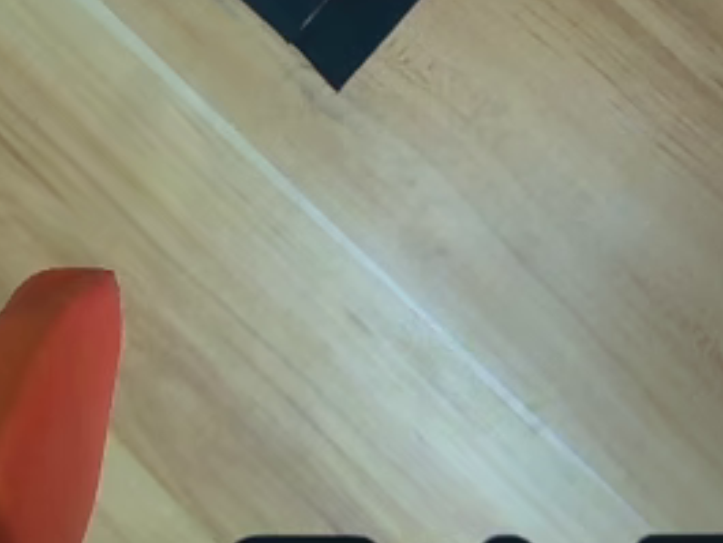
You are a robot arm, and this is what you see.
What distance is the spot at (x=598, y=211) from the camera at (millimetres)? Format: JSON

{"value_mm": 277}

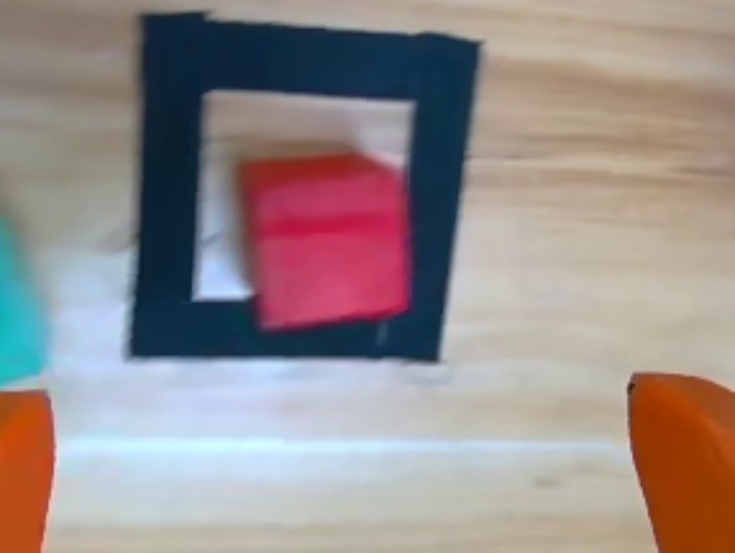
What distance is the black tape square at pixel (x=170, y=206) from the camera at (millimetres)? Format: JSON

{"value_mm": 301}

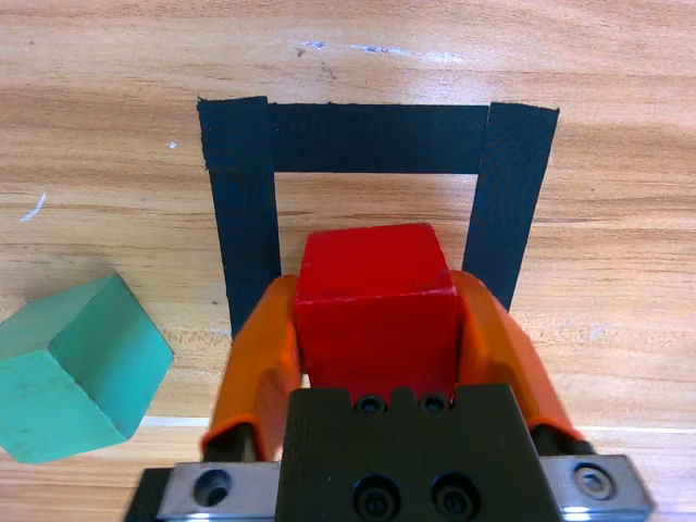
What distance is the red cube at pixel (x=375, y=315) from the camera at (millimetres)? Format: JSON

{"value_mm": 106}

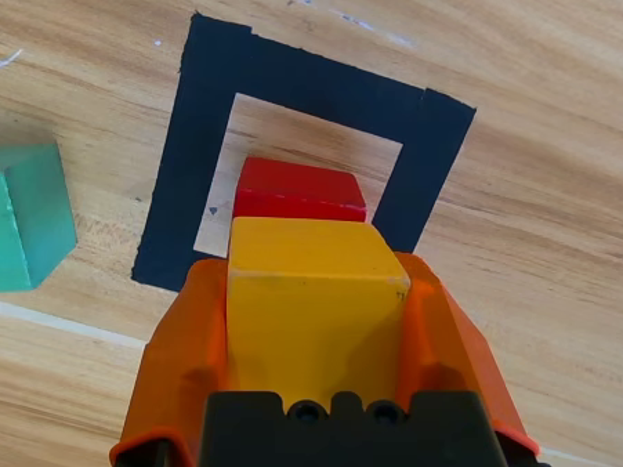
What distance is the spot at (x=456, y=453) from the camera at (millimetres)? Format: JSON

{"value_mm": 73}

